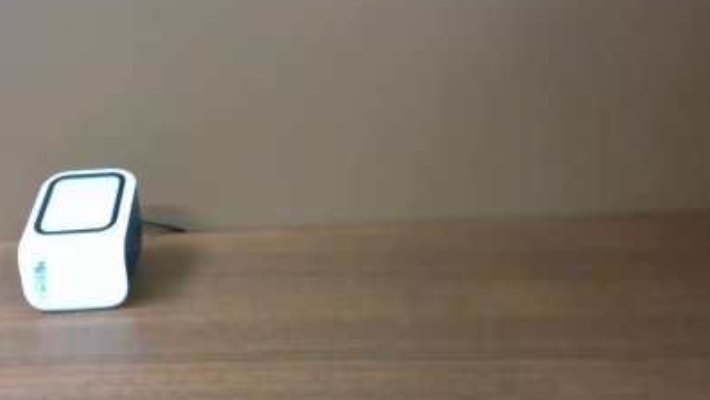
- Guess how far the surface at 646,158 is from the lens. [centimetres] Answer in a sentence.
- In camera coordinates, the surface at 646,158 has a depth of 64.5 centimetres.
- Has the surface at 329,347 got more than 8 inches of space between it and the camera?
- Yes
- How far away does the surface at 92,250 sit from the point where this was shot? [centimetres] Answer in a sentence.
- From the lens, the surface at 92,250 is about 45.6 centimetres away.
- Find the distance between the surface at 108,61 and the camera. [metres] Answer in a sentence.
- Measured from the camera, the surface at 108,61 is 0.552 metres away.
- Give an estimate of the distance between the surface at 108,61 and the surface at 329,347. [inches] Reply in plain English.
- Straight-line distance, the surface at 108,61 to the surface at 329,347: 13.8 inches.
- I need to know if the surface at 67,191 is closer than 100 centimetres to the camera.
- Yes
